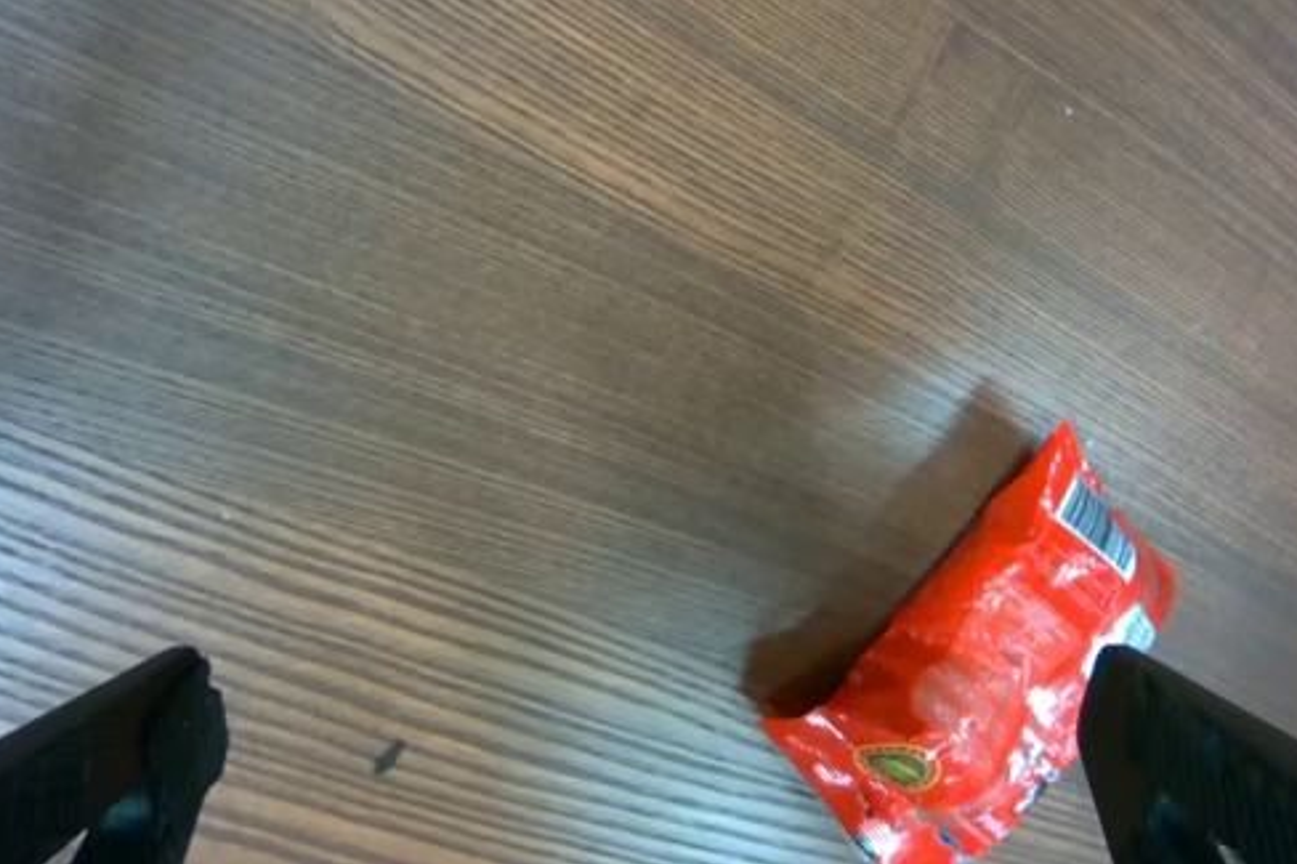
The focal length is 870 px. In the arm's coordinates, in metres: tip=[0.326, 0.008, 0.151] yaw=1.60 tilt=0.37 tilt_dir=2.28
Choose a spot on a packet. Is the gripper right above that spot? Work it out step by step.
Packet: pixel (984, 684)
Where the gripper would land: (488, 380)
Offset right in the image ≈ 0.159 m
Offset up in the image ≈ -0.108 m
Image right, in the arm's axes = (cos(yaw), sin(yaw)) = (cos(1.60), sin(1.60)) = (-0.029, 1.000)
Image up, in the arm's axes = (-sin(yaw), cos(yaw)) = (-1.000, -0.029)
Move = offset right * image right + offset up * image up = 0.159 * (-0.029, 1.000) + (-0.108) * (-1.000, -0.029) = (0.103, 0.162) m
New position = tip + move = (0.326, 0.008) + (0.103, 0.162) = (0.429, 0.170) m
Length of the move = sqrt(0.103^2 + 0.162^2) = 0.192 m
Lined up (within 0.02 m)? 0.192 >= 0.02, so no
